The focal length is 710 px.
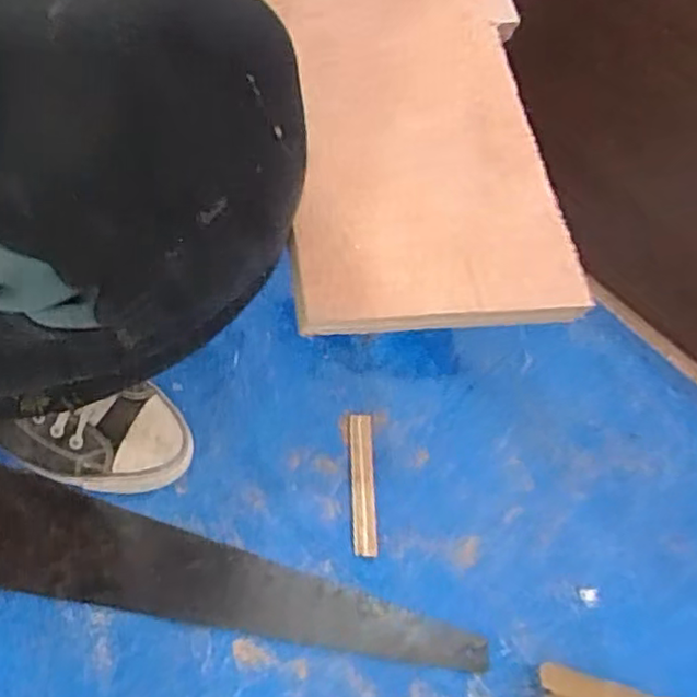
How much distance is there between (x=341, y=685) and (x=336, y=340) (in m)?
0.28

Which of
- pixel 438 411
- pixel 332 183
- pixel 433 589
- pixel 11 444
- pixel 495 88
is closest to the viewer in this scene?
pixel 332 183

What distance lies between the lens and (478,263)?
308 millimetres

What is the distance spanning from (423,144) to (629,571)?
50.5cm

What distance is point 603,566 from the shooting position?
0.69 meters

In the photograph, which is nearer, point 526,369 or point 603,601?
point 603,601

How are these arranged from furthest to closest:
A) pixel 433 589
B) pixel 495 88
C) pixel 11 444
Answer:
pixel 433 589 → pixel 11 444 → pixel 495 88

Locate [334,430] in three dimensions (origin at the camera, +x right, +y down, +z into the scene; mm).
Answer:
(-19, 69, 679)

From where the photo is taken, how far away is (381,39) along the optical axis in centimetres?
34.1

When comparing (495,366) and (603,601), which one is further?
(495,366)

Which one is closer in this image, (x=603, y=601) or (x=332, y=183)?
(x=332, y=183)

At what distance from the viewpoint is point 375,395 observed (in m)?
0.70

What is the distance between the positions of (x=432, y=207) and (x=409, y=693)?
42.4cm

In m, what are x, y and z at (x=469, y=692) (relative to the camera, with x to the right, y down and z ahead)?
(0.081, 0.248, 0.616)

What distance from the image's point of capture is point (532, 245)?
0.32 metres

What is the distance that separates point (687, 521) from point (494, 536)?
0.18 metres

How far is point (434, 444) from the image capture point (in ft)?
2.31

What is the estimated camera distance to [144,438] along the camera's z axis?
596mm

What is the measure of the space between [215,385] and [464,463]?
236mm

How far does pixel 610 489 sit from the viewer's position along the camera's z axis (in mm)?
736

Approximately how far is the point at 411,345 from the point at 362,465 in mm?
133

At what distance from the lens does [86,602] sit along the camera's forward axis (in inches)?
22.07

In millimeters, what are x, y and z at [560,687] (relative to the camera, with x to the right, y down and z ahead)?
(141, 232, 598)
